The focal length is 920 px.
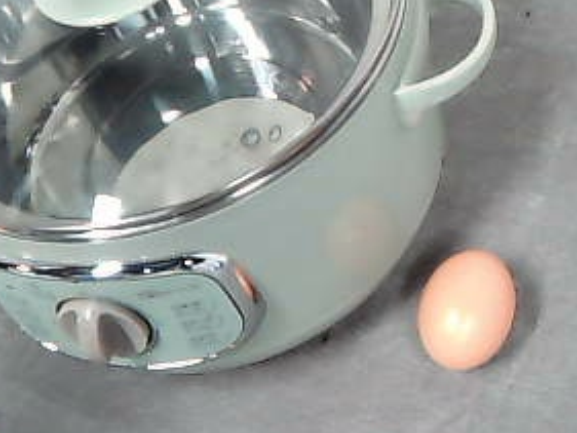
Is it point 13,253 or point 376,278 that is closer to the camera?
point 13,253

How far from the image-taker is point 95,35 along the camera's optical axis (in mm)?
494

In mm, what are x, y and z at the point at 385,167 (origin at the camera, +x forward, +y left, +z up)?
(393, -41, 21)

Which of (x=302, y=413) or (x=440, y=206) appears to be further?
(x=440, y=206)

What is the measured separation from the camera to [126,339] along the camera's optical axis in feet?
1.265

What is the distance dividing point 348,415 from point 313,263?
84 mm

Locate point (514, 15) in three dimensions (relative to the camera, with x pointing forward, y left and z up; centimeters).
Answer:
(55.2, -13.4, 12.0)

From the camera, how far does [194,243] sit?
0.358 m

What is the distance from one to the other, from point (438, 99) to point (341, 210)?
6.1cm

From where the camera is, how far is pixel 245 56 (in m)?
0.512

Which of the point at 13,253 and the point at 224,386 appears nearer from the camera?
the point at 13,253

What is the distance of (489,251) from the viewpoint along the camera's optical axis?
1.519 feet

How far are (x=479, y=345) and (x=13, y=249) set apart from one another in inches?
7.93

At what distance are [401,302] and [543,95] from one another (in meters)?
0.149

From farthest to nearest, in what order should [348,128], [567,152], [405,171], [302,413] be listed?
[567,152] > [302,413] > [405,171] > [348,128]

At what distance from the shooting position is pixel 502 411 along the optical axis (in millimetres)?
413

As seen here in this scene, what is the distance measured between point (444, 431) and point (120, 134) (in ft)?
0.802

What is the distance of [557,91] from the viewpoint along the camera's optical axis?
512mm

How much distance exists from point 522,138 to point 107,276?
0.812 ft

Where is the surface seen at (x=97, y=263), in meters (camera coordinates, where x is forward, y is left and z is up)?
(0.365, 0.075, -0.019)

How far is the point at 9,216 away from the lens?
37.8cm

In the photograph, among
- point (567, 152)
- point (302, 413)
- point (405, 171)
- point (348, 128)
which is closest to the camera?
point (348, 128)

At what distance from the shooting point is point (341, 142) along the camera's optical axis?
14.33 inches
